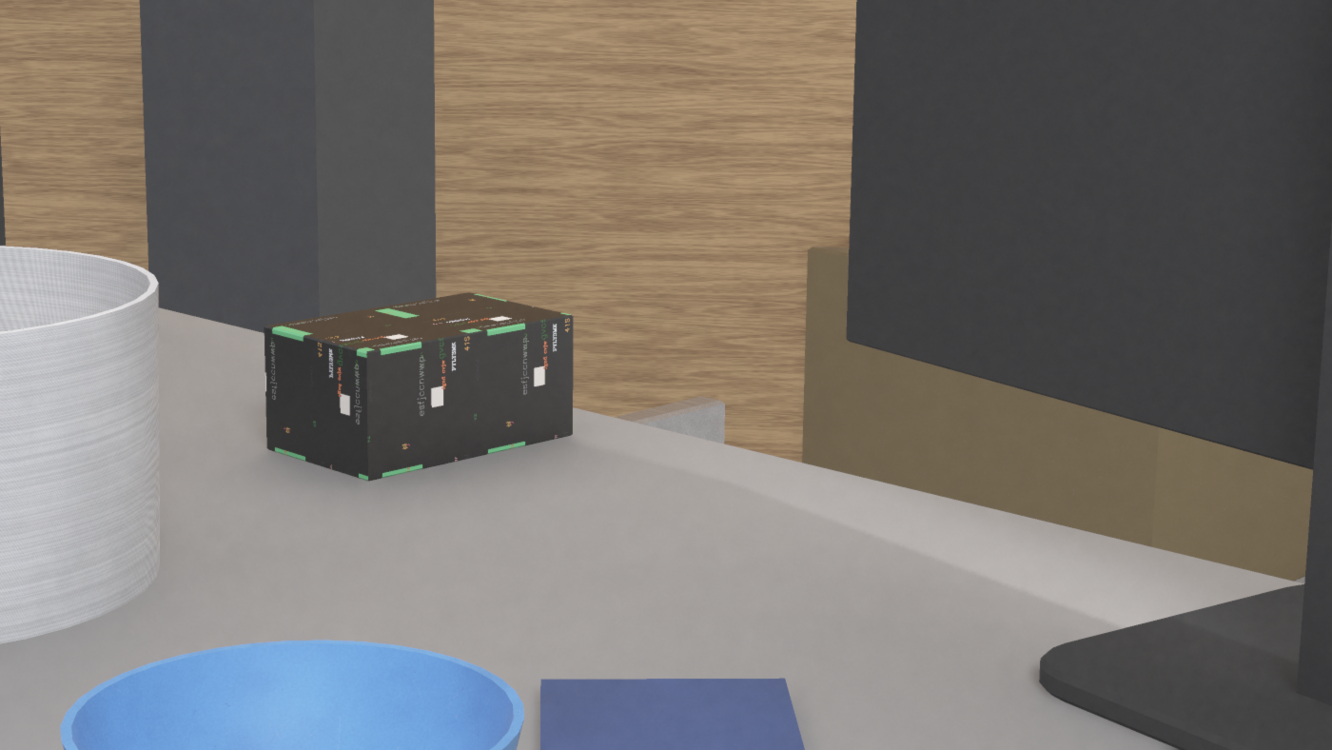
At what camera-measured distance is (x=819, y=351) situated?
3.536m

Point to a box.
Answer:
(418,384)

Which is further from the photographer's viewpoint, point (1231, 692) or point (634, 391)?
point (634, 391)

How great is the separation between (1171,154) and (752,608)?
23.3cm

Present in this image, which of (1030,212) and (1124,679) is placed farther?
(1030,212)

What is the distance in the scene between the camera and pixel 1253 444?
865 mm

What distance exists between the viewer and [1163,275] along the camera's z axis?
0.890 metres

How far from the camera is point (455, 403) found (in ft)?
3.736

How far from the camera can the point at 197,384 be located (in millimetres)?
1294

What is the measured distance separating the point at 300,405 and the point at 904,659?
14.58 inches

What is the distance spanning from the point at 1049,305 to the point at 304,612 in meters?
0.308

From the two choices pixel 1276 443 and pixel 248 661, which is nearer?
pixel 248 661

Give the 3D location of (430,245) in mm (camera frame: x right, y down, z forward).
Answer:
(-264, -146, 2744)

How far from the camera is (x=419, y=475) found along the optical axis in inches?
44.15

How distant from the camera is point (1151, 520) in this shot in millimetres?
3193

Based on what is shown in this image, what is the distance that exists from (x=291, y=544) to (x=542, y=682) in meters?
0.211

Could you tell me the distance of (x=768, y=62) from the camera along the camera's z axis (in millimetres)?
3468

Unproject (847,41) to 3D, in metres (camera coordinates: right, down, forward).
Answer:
(0.256, -0.471, 3.459)
